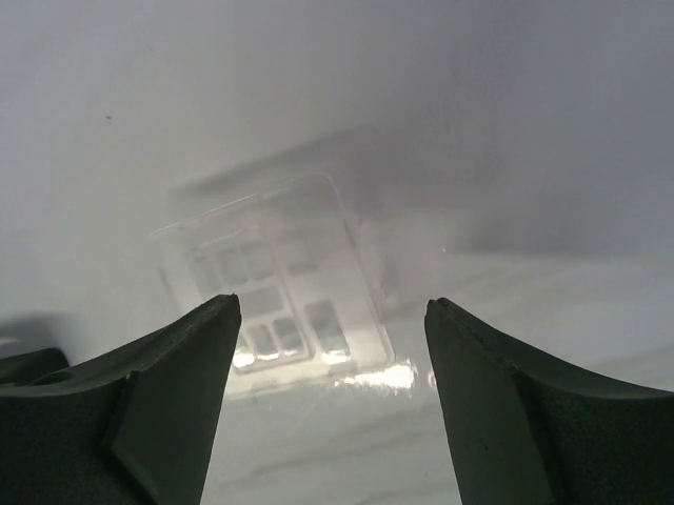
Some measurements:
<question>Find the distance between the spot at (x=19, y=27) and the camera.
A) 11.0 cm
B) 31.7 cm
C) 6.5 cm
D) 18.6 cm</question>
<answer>D</answer>
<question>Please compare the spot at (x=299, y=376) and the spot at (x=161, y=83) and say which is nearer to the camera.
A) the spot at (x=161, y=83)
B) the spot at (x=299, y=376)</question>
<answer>A</answer>
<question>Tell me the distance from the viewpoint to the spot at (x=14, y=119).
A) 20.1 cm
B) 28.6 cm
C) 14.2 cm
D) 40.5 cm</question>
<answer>A</answer>
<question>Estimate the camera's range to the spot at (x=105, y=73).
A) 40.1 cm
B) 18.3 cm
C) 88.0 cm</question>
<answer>B</answer>
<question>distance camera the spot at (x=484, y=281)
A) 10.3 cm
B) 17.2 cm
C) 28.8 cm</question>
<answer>B</answer>
